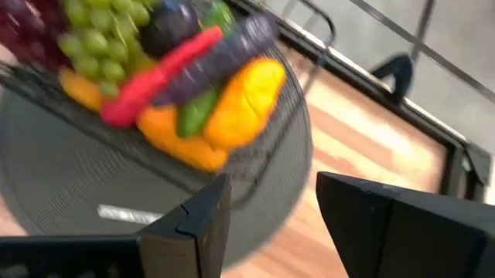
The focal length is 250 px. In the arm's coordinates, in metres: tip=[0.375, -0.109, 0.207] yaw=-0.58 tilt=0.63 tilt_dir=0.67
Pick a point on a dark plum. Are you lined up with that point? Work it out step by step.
Dark plum: pixel (167, 22)
Spot straight below the gripper: (223, 193)
Gap right in the image ≈ -0.068 m
Gap up in the image ≈ 0.151 m
Image right, in the arm's axes = (cos(yaw), sin(yaw)) = (cos(-0.58), sin(-0.58)) = (0.836, -0.548)
Image up, in the arm's axes = (-sin(yaw), cos(yaw)) = (0.548, 0.836)
Move = gap right · image right + gap up · image up = -0.068 · (0.836, -0.548) + 0.151 · (0.548, 0.836) = (0.026, 0.163) m
Goal = tip + move = (0.375, -0.109) + (0.026, 0.163) = (0.401, 0.054) m
Distance to move = √(0.026² + 0.163²) = 0.165 m
Lined up (within 0.02 m)? 0.165 ≥ 0.02, so no
